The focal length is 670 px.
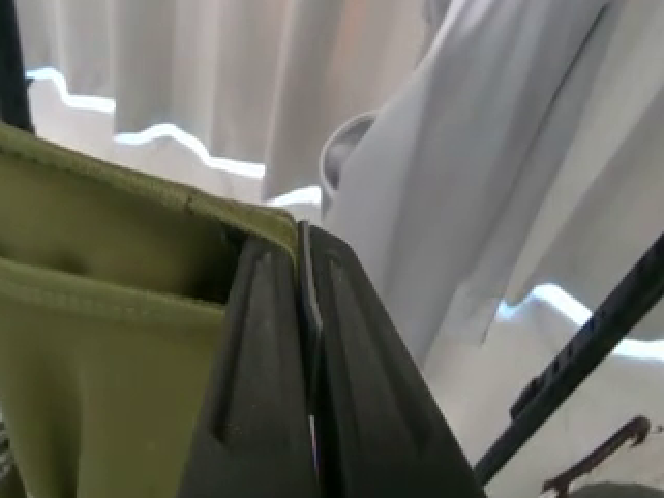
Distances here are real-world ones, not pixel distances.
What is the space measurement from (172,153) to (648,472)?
46.69 inches

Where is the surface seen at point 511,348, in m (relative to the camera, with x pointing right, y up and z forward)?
(0.360, -0.203, 1.427)

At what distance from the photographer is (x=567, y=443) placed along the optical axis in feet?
4.275

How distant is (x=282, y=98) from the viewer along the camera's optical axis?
140.0 centimetres

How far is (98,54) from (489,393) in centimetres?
116.2

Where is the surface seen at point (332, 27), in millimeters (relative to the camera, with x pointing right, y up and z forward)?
(-5, 423, 1304)

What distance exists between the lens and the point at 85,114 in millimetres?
1636

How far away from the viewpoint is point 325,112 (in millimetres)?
1437

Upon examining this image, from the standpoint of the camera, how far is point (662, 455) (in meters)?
0.834

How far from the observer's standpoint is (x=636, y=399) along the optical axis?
1407 mm

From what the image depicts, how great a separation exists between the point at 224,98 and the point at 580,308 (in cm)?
88.9

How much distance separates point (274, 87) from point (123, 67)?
354 millimetres

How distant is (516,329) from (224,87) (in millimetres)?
811

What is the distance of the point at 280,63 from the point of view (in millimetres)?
1375

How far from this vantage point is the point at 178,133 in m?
1.638

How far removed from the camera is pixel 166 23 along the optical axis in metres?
1.461

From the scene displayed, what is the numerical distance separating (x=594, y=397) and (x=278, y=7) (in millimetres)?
986

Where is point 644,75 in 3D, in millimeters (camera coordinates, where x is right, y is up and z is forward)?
(485, 273, 1136)
